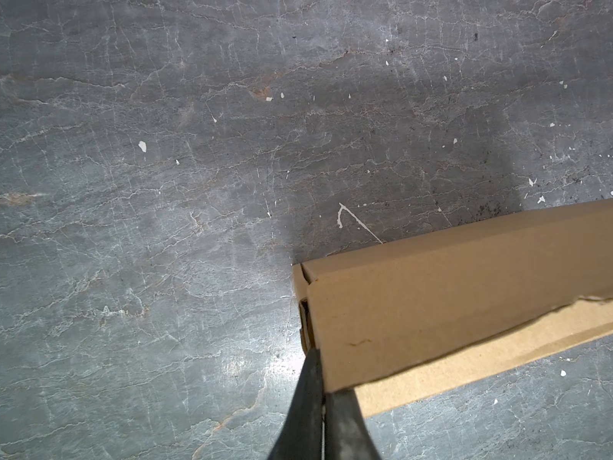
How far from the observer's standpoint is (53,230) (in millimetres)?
255

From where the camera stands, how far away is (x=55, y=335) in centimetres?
25.8

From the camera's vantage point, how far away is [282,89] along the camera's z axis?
0.268 m

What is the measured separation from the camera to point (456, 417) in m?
0.292

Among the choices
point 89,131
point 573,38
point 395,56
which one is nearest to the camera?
point 89,131

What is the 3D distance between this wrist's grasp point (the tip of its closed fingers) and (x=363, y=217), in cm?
20.0

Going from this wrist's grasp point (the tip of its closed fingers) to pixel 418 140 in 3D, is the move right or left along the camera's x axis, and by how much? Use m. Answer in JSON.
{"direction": "right", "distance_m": 0.122}

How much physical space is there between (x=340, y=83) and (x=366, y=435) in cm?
28.7

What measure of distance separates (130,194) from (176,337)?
0.447 ft

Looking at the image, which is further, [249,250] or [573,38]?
[573,38]

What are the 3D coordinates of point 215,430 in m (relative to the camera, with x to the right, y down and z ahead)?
(-0.089, 0.185, 0.271)

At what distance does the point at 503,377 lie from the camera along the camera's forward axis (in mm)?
296

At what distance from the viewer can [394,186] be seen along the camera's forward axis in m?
0.280

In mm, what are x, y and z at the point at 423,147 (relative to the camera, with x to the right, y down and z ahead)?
(135, -89, 282)

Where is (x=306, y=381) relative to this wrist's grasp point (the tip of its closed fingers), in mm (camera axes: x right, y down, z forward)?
(-6, -5, -17)

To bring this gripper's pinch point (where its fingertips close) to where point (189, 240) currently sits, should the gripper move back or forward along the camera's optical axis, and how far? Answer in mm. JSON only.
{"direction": "forward", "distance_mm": 168}

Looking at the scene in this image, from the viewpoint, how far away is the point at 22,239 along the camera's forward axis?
9.97 inches

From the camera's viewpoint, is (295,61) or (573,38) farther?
(573,38)

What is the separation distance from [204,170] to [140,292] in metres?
0.126

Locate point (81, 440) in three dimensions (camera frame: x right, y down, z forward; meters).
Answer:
(-0.205, 0.180, 0.262)

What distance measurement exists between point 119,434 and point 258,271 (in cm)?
18.8

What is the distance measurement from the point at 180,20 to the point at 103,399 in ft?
1.143

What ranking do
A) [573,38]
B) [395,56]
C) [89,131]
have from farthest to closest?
[573,38] → [395,56] → [89,131]

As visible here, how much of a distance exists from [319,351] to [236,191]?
20.6cm

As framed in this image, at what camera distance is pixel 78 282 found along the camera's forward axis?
25.8cm

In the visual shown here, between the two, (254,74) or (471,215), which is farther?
(471,215)

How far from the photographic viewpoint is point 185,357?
0.267 meters
